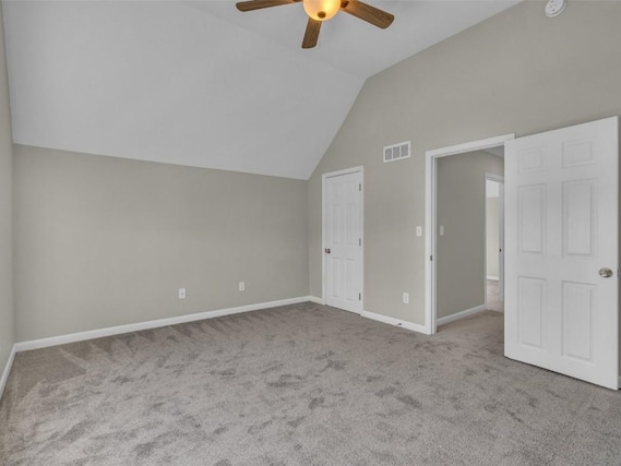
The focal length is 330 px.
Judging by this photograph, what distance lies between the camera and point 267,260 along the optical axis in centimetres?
506

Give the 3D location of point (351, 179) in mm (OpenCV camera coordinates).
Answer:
(598, -768, 4722)

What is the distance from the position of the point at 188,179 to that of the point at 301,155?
1.70 meters

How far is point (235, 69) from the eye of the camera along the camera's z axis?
11.8ft

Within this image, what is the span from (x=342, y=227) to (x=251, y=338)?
2.10 m

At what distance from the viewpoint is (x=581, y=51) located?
8.65 ft

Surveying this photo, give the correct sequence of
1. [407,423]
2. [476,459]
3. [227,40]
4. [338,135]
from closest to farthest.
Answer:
[476,459] → [407,423] → [227,40] → [338,135]

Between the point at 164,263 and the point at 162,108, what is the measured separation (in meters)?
1.83

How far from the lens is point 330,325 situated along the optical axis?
4.09m

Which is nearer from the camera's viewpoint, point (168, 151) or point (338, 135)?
point (168, 151)

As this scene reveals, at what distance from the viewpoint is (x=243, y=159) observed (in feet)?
15.3

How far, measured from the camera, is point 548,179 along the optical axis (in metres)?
2.75

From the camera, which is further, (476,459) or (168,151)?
(168,151)

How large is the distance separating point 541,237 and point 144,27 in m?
3.93

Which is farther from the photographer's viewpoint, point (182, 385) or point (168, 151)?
point (168, 151)

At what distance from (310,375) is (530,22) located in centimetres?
363

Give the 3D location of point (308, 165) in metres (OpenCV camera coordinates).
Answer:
(-0.03, -1.08, 5.25)

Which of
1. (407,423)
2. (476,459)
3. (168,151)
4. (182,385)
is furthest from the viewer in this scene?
(168,151)

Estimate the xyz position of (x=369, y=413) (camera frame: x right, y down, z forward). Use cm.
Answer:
(39, 118, 215)

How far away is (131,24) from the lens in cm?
287

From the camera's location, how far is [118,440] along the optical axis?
1.89 metres

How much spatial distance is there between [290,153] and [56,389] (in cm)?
374

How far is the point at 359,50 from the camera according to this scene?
147 inches
